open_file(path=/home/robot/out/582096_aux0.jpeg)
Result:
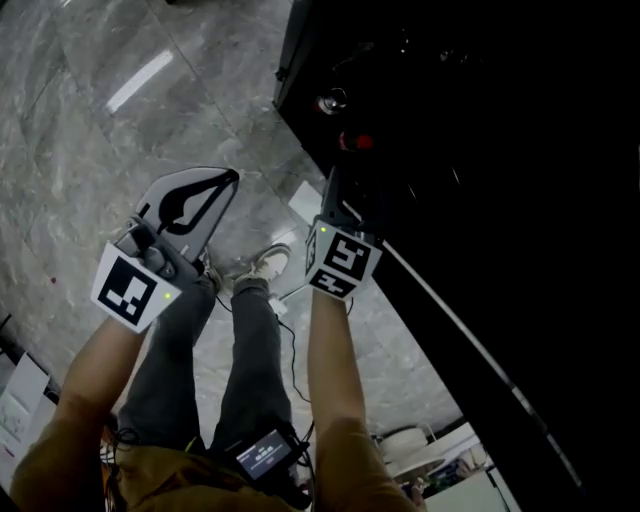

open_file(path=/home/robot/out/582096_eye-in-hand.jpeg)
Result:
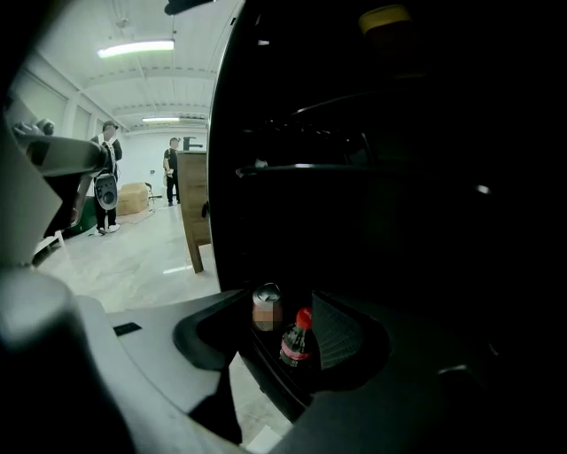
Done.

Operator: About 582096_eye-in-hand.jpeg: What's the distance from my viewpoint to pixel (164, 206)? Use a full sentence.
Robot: The distance between the lens and pixel (164, 206) is 2.81 m.
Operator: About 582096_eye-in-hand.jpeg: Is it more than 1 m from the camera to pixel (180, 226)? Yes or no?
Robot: yes
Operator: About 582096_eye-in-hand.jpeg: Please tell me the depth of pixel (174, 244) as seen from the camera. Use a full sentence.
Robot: Pixel (174, 244) sits 1.14 m from the camera.
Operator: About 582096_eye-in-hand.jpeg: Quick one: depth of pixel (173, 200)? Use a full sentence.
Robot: From where the picture was taken, pixel (173, 200) is about 3.09 m away.
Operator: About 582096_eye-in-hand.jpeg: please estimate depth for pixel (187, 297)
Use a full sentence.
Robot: The depth of pixel (187, 297) is 0.60 m.
